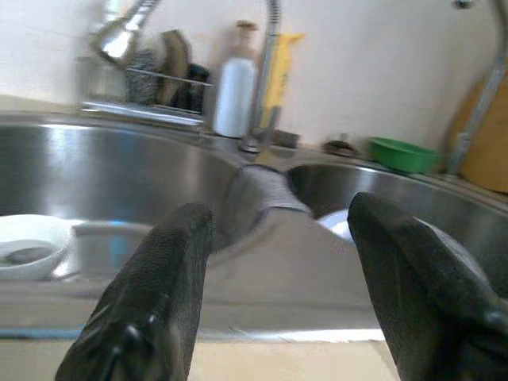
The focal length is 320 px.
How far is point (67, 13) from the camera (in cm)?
50.9
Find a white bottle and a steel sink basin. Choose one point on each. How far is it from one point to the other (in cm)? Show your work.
White bottle: pixel (236, 85), depth ≈ 54.6 cm
Steel sink basin: pixel (339, 178), depth ≈ 58.8 cm
Gap in the image plane ≈ 24.4 cm
Depth gap = 58.8 - 54.6 = 4.2 cm
Straight-line distance = √(gap in the image plane² + depth gap²) = √(24.4² + 4.2²) = 24.8 cm
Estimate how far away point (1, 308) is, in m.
0.135
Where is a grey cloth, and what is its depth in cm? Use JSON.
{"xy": [258, 190], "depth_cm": 37.7}
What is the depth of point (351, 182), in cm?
59.6
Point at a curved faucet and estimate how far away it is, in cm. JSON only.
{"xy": [115, 43], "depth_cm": 30.9}
